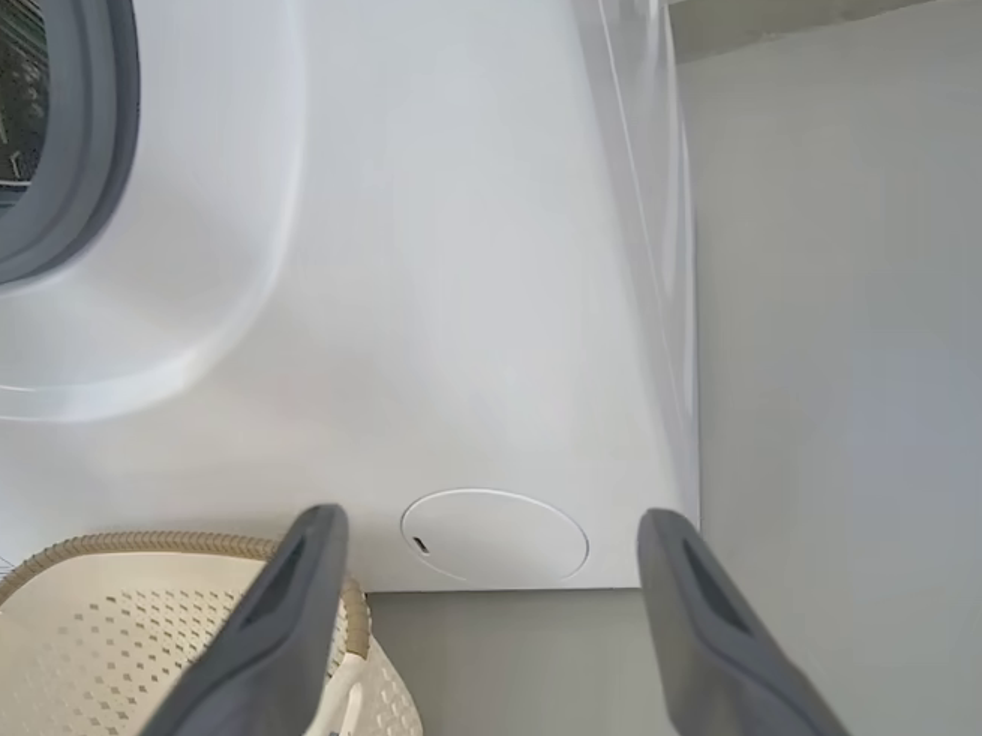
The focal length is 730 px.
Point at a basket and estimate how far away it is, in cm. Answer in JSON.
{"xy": [110, 709], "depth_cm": 50.1}
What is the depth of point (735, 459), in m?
0.484
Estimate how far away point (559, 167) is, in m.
0.227
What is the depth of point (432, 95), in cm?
21.6
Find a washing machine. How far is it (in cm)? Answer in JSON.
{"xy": [408, 243], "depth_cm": 25.9}
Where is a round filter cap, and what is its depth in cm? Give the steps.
Pixel: (491, 537)
Edges: (404, 538), (586, 538)
Size in the image = 586 - 404 = 182 px
Physical size ≈ 10.5 cm
Depth = focal length * physical size / size in the image = 730 * 10.5 / 182 = 42.1 cm
